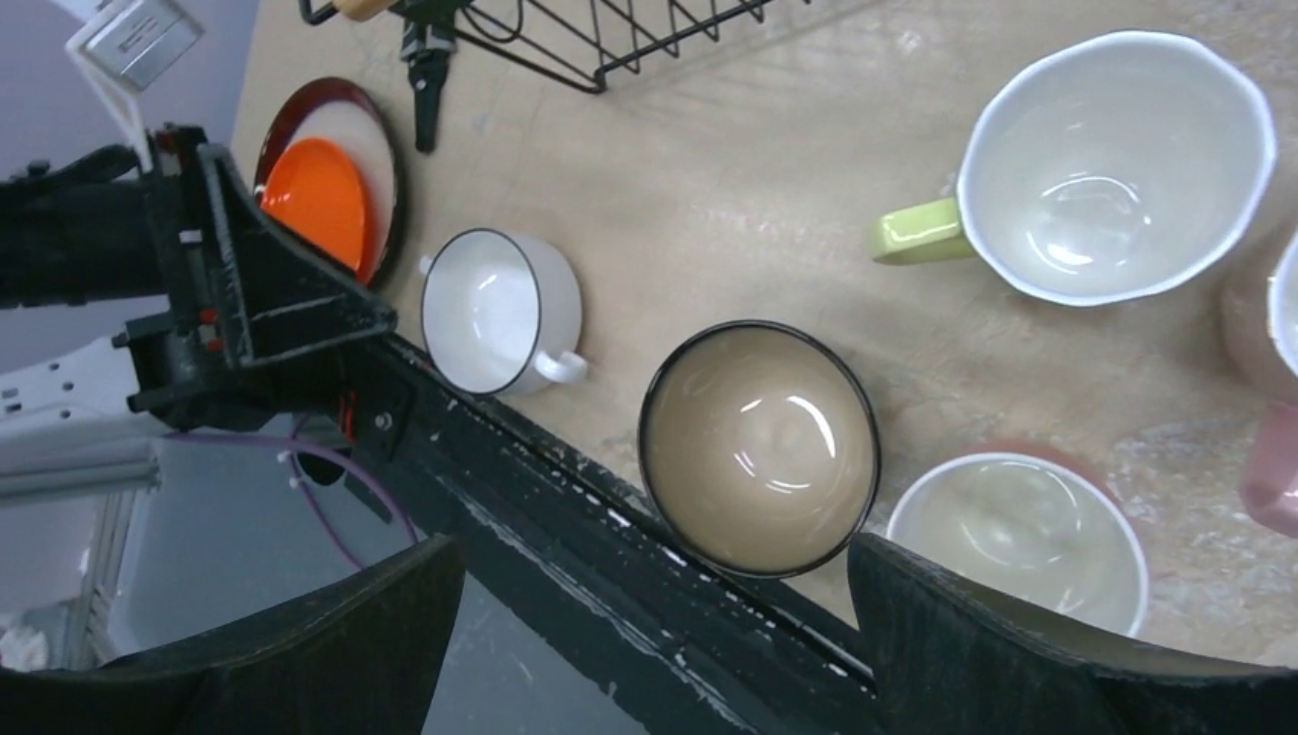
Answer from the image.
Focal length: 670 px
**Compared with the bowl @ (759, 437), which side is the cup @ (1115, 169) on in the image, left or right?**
right

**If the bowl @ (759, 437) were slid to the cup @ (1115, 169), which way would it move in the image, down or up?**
up

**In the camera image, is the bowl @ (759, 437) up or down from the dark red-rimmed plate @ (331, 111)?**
down

